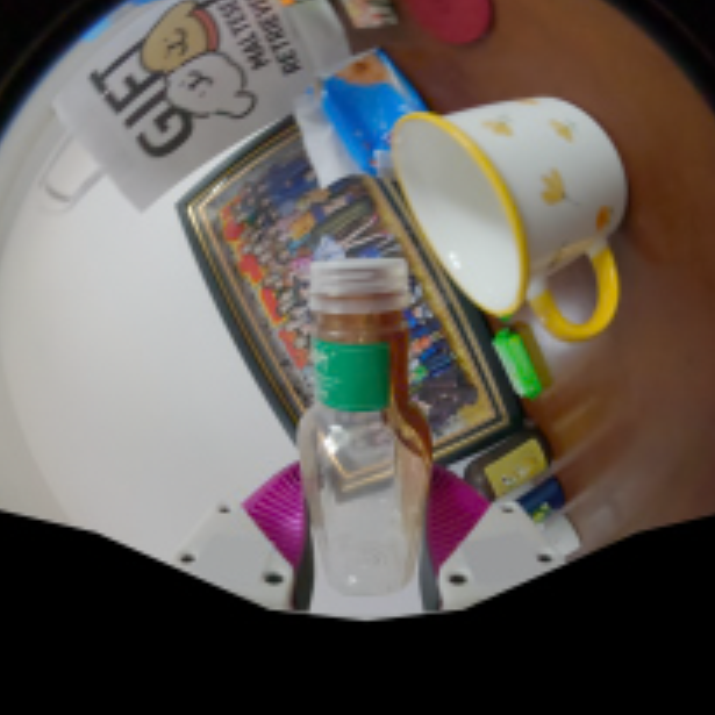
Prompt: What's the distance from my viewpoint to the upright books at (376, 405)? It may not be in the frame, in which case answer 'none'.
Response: none

Prompt: Let me know whether the spot at pixel (231, 224) is farther from the camera than 0.22 m. Answer yes or no.
Response: yes

Prompt: Check which of the spot at pixel (144, 524) and the spot at pixel (151, 134) is farther from the camera.
Response: the spot at pixel (144, 524)

Prompt: Where in the image can you see the white mug? It may not be in the frame, in which case answer 'none'.
Response: (517, 200)

